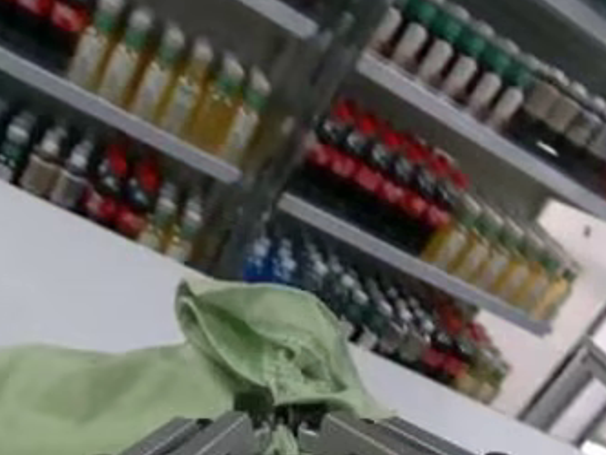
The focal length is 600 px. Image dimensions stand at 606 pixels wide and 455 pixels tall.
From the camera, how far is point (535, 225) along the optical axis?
5.891 ft

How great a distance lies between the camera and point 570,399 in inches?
59.84

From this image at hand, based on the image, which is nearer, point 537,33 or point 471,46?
point 471,46

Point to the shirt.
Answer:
(6, 448)

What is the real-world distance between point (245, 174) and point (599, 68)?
1.06 meters

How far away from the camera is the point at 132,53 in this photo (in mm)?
1256

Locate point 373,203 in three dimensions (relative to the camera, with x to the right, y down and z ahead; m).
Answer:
(0.169, -0.057, 1.507)

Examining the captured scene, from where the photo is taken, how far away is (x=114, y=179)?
133.0 centimetres

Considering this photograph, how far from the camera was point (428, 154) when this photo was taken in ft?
5.17

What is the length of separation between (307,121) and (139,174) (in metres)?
0.42

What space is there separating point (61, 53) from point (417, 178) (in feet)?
2.84

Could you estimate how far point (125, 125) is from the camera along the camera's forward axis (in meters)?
1.28

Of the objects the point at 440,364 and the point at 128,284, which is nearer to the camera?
the point at 128,284

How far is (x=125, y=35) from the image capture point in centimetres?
125.3

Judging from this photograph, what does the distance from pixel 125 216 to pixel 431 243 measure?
772 millimetres

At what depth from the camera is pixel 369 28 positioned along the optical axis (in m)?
1.23

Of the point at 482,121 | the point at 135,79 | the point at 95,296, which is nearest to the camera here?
the point at 95,296

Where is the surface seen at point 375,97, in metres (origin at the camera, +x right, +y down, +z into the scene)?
(0.189, -0.348, 1.660)
